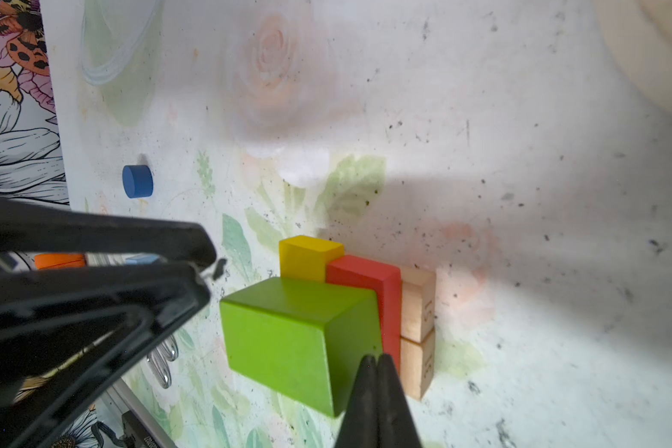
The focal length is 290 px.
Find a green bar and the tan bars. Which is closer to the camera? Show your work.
Green bar: at (284, 335), depth ≈ 9.8 cm
Tan bars: at (417, 308), depth ≈ 11.9 cm
Compare the depths: 9.8 < 11.9
Closer: green bar
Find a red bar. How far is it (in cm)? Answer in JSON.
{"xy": [364, 275], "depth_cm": 11.4}
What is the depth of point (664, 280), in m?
0.088
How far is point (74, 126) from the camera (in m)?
0.408
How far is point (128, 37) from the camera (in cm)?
27.4
